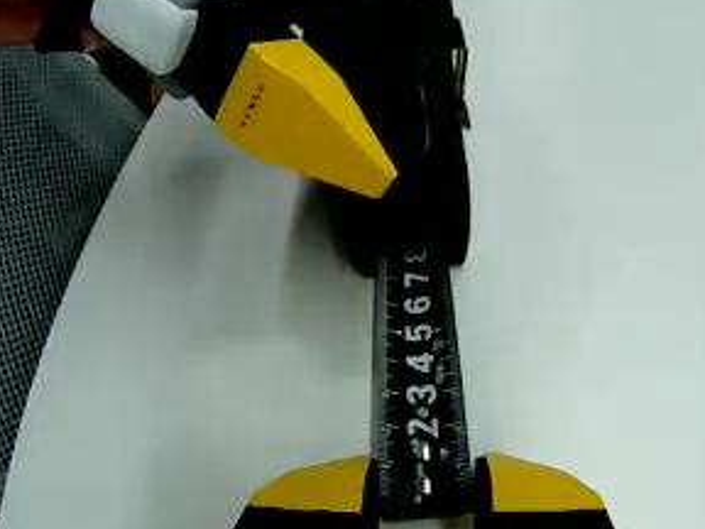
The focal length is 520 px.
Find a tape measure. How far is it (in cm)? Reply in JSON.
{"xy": [417, 385], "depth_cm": 12.5}
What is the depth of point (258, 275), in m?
0.192
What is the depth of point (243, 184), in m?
0.233
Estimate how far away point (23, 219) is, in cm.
21.3
